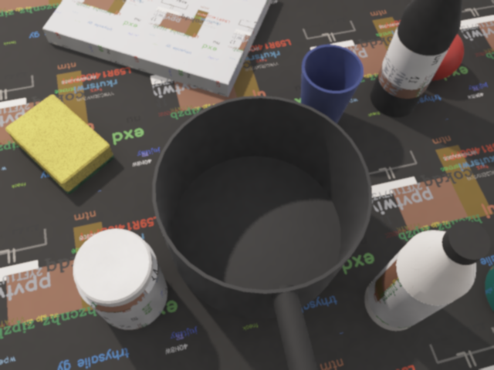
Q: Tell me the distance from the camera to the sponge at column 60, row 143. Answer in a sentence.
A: The distance between the camera and the sponge at column 60, row 143 comes out to 56.5 centimetres.
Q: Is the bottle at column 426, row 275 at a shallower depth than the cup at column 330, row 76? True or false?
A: True
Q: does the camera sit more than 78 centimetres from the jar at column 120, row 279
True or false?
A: False
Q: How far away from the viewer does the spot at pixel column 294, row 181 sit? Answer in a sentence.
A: Looking through the camera, the spot at pixel column 294, row 181 is about 58.3 centimetres away.
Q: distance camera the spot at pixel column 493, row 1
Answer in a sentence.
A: The picture puts the spot at pixel column 493, row 1 at a depth of 73.1 centimetres.
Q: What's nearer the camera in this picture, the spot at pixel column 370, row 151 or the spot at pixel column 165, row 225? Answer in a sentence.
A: Of the two, the spot at pixel column 370, row 151 and the spot at pixel column 165, row 225, the one nearest the camera is the spot at pixel column 165, row 225.
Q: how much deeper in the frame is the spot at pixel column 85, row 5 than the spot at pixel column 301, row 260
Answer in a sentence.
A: The depth of the spot at pixel column 85, row 5 exceeds that of the spot at pixel column 301, row 260 by 12.5 centimetres.
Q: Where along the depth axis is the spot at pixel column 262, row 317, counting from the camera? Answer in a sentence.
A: The scene depth at the spot at pixel column 262, row 317 is 50.7 centimetres.
